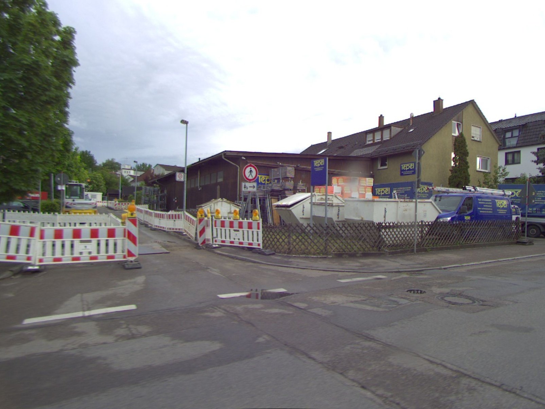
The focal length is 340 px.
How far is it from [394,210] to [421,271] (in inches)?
198

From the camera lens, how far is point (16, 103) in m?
8.51

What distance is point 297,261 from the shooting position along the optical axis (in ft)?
32.2

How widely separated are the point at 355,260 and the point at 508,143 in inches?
1419

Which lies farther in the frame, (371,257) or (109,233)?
(371,257)

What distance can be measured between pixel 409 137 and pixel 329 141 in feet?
57.3

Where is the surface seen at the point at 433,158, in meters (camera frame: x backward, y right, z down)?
(-27.50, 13.37, -3.62)

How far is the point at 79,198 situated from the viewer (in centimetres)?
2002

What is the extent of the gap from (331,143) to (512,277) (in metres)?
36.7

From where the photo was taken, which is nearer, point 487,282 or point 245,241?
point 487,282

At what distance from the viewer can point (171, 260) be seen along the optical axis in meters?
9.89

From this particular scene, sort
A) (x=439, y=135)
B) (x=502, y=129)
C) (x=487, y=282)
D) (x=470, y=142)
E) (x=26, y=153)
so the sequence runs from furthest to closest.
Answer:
(x=502, y=129), (x=470, y=142), (x=439, y=135), (x=26, y=153), (x=487, y=282)

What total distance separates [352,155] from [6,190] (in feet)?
81.1

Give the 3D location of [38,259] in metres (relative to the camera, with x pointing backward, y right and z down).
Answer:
(-8.53, -5.86, 1.33)

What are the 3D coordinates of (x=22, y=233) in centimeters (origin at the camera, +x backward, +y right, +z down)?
(-836, -612, 69)

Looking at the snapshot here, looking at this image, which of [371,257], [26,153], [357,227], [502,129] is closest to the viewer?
[26,153]

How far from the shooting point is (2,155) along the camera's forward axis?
9097 mm

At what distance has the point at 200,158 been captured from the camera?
27.6m

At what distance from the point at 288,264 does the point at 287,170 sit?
14193 millimetres

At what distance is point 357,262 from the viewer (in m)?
9.75

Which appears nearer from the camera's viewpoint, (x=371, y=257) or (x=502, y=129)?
(x=371, y=257)

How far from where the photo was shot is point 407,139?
28.4 metres

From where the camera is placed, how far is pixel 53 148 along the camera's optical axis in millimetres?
9735
